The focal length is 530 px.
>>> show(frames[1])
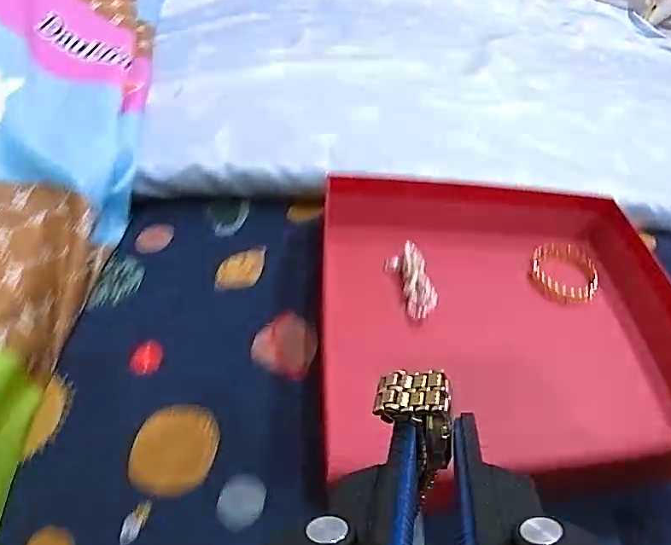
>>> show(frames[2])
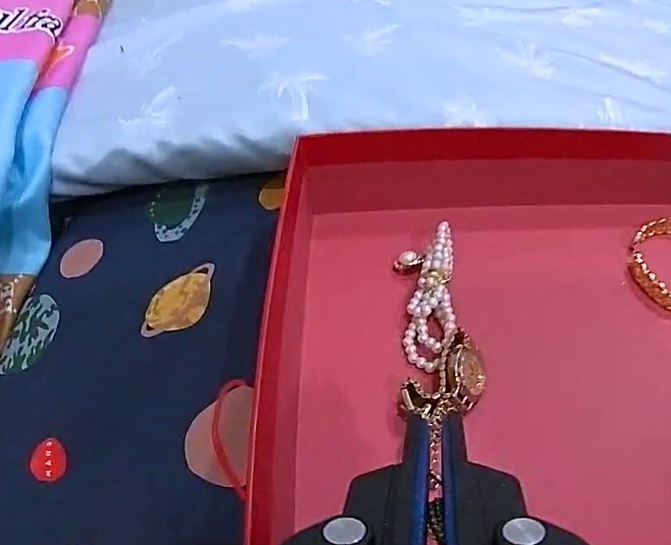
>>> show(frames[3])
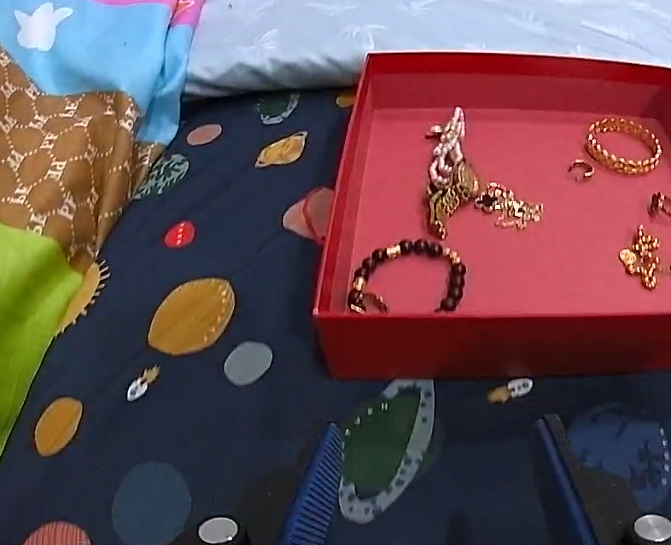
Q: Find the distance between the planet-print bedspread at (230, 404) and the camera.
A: 9.4 in
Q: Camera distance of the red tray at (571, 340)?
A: 7.9 in
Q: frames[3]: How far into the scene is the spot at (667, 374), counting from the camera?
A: 8.3 in
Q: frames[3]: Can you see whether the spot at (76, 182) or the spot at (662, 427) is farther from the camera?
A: the spot at (76, 182)
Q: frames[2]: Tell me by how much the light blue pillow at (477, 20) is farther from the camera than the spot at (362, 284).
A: 4.2 in
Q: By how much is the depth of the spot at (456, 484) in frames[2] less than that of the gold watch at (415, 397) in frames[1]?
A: 0.9 in
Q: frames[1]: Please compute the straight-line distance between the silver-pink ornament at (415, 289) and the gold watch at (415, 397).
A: 9.5 in
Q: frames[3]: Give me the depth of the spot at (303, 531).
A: 3.4 in
